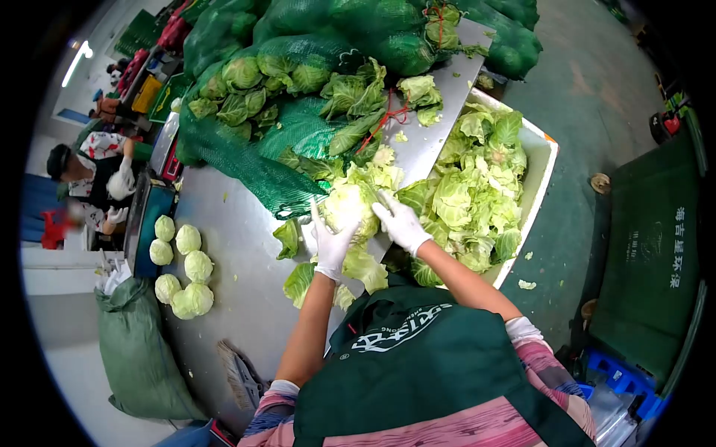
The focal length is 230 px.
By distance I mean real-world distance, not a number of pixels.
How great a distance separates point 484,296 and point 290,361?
336 mm

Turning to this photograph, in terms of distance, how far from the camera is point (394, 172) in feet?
1.844

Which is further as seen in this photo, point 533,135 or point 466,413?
point 533,135

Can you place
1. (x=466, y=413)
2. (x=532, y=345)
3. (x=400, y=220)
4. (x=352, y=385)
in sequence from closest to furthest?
(x=466, y=413) → (x=352, y=385) → (x=532, y=345) → (x=400, y=220)

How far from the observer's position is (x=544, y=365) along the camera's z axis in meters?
0.168

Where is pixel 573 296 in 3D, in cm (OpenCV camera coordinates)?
(145.2, 48.6, 106.4)

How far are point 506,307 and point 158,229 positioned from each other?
1211 millimetres

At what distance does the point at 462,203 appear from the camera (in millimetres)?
605

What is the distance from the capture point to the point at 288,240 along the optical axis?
588mm

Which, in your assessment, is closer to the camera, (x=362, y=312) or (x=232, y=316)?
(x=362, y=312)

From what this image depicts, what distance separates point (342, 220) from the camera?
0.461 m

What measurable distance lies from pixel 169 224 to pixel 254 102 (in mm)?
642

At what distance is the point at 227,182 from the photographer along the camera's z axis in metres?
0.713

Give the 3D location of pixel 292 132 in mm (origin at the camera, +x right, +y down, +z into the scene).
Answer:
(-234, -294, 643)

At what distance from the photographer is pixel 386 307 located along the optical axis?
44.1 cm

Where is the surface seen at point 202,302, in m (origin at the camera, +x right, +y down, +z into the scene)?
(-0.572, 0.259, 0.608)

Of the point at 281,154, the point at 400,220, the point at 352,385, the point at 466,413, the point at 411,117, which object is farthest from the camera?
the point at 281,154

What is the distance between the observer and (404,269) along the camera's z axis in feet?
2.114

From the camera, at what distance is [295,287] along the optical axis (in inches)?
22.87

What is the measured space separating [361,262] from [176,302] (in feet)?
2.396

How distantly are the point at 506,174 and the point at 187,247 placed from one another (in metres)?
1.180

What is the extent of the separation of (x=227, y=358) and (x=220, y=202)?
1.915 ft

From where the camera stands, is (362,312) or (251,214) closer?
(362,312)
